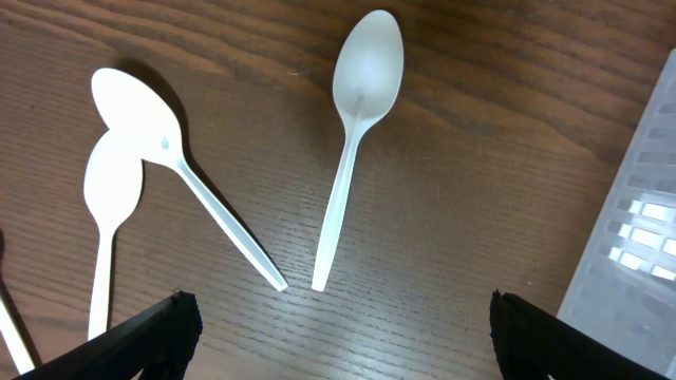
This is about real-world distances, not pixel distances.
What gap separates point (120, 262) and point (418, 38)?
23.8cm

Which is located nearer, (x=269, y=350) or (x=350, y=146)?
(x=350, y=146)

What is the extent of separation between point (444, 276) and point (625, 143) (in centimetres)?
13.2

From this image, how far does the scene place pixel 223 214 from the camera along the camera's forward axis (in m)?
0.217

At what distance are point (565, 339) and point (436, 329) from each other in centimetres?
17.0

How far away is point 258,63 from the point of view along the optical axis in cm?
20.4

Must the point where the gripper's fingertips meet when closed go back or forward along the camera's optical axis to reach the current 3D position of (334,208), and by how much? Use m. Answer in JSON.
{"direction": "forward", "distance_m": 0.119}

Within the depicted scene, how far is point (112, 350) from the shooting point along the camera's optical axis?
0.062 metres

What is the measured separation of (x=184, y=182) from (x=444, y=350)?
201 millimetres

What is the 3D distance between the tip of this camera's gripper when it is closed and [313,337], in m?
0.149

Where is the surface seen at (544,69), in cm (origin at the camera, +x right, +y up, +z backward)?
(11.7, 7.0, -19.6)

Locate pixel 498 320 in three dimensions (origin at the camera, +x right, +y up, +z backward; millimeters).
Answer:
(42, -35, -91)

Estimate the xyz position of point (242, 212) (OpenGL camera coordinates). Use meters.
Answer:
(-0.063, -0.014, -0.219)

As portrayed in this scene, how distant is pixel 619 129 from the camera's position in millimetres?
198

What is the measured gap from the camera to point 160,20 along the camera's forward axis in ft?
0.668

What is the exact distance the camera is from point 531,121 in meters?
0.201

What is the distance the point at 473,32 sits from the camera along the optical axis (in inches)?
7.68

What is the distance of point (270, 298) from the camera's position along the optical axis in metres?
0.226

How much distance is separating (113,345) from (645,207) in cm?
23.0

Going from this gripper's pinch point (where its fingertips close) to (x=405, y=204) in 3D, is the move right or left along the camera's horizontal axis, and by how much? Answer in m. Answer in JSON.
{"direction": "right", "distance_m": 0.040}

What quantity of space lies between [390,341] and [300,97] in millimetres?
167

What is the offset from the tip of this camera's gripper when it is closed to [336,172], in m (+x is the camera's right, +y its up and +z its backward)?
(-0.002, 0.045, -0.116)

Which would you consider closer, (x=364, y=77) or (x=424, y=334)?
(x=364, y=77)

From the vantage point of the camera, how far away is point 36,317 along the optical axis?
9.38 inches

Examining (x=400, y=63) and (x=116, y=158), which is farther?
(x=116, y=158)
